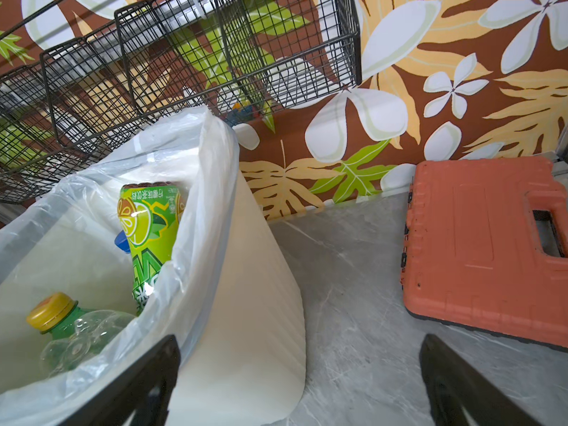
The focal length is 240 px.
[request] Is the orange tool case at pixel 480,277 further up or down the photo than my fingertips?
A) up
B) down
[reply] A
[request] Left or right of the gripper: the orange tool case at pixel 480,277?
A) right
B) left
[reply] A
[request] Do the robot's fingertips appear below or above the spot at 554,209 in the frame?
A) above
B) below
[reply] B
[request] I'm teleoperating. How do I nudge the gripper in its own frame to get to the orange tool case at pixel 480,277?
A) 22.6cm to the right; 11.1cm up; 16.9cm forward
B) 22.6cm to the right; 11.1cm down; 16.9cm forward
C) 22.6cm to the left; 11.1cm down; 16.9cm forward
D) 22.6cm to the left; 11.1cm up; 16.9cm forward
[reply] B
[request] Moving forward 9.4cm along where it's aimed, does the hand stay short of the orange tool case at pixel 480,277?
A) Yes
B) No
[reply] A
